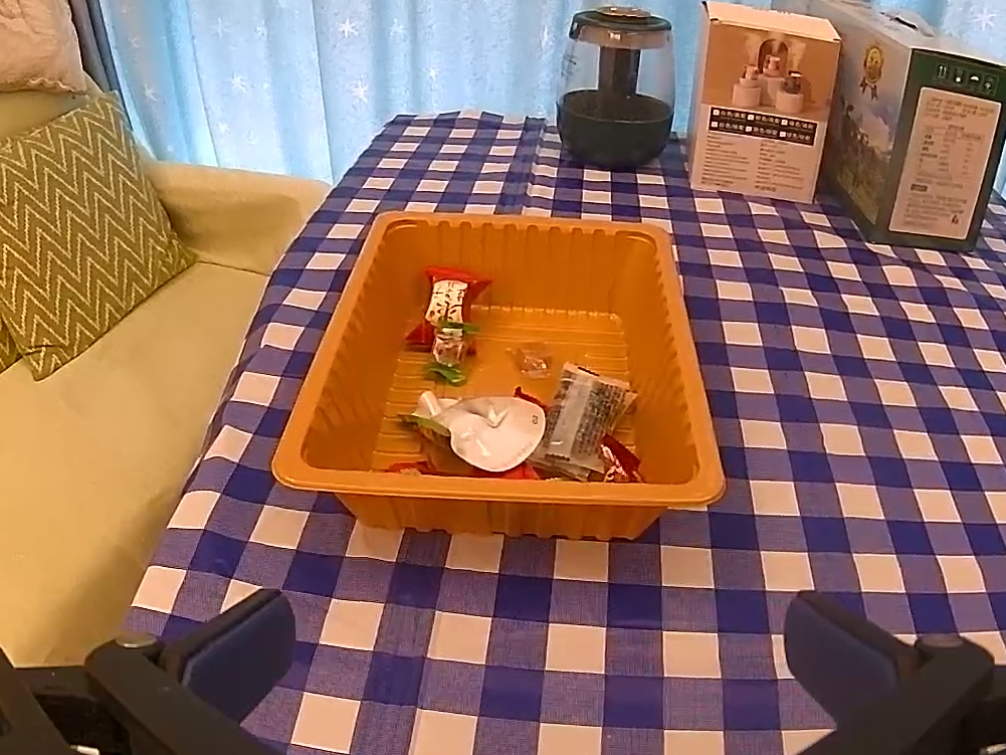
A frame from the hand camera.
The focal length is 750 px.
**Question:** If x were measured rightward from the left edge, which of the green box at (x=921, y=116) and the image centre would have the higher x, the centre or the object?
**Answer:** the object

**Question:** Would the green box at (x=921, y=116) be on the left or right hand side of a person facing the camera head-on?
**Answer:** left

